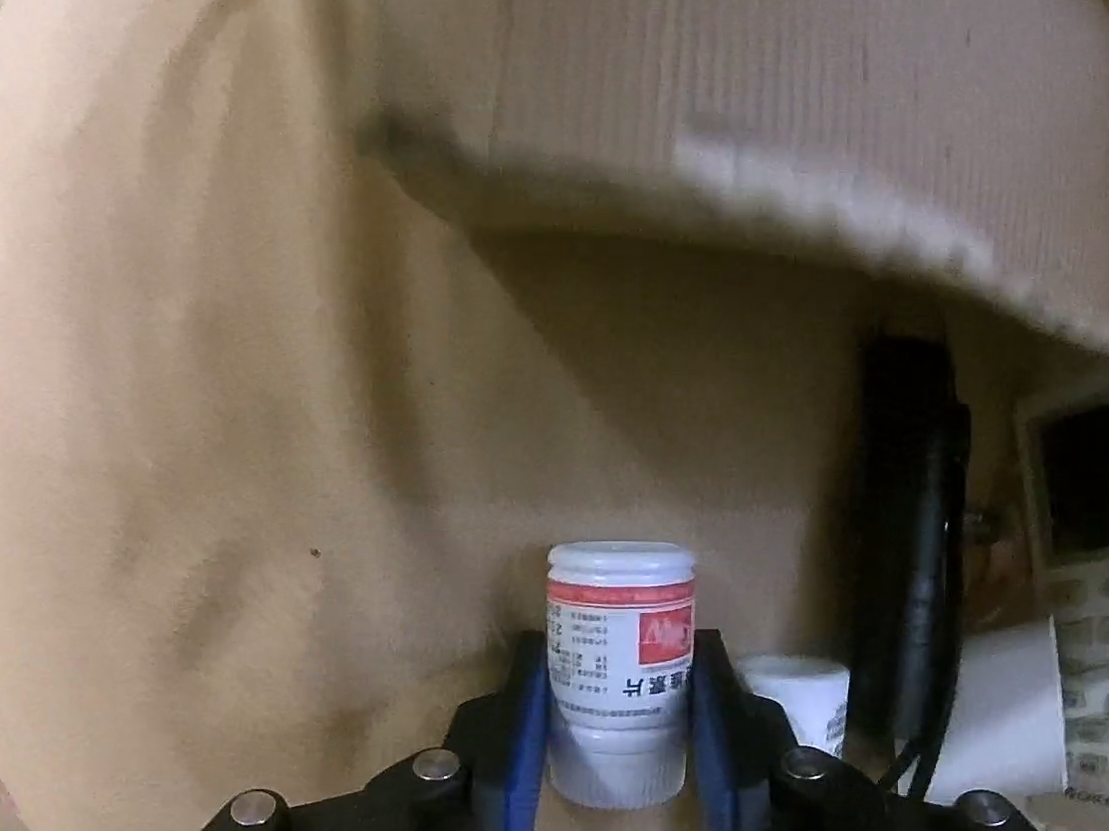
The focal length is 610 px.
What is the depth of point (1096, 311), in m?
0.142
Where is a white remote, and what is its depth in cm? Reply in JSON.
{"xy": [1103, 471], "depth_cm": 11.2}
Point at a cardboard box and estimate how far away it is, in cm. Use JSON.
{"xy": [1042, 67], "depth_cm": 11.5}
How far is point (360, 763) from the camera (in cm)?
10.8
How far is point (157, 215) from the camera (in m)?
0.094
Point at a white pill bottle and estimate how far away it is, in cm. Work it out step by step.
Pixel: (622, 624)
Edge pixels: (549, 675), (689, 675)
Apparent size = 689 − 549 = 140 px
Physical size ≈ 2.4 cm
Depth = focal length × physical size ÷ apparent size = 610 × 2.4 ÷ 140 = 10.5 cm
